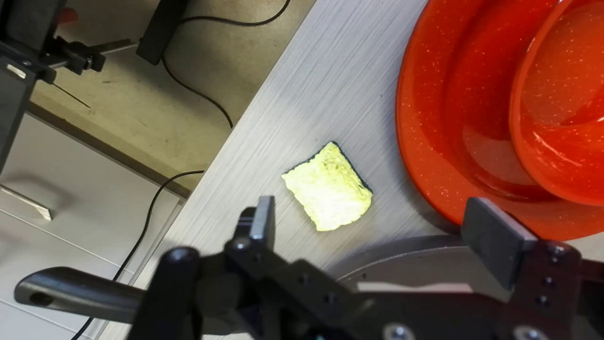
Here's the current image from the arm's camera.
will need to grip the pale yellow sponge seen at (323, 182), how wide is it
Just about 5.3 centimeters.
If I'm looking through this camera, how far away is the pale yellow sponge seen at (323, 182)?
Around 27.7 centimeters.
